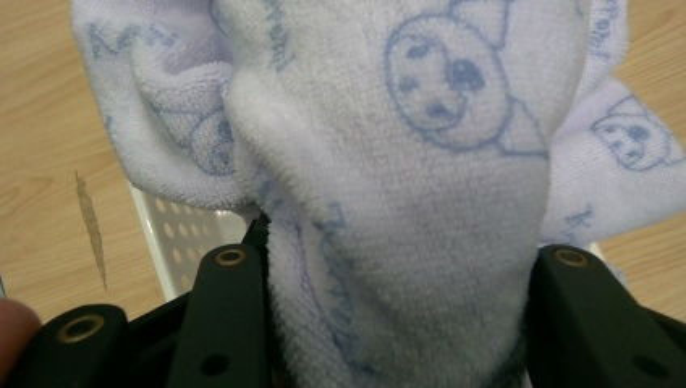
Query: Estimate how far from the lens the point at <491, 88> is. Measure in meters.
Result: Looks like 0.063 meters.
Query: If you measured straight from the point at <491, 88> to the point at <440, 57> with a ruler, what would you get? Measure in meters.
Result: That's roughly 0.011 meters.
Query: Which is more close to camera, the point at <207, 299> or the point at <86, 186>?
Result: The point at <207, 299>, by the look of it.
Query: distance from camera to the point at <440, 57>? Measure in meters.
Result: 0.062 meters, roughly.
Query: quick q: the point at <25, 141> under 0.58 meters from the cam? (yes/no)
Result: yes
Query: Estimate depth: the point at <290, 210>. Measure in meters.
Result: The point at <290, 210> sits about 0.073 meters away.
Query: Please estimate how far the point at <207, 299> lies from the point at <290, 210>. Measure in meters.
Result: The distance is about 0.023 meters.
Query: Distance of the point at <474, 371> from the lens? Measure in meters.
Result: About 0.070 meters from the camera.
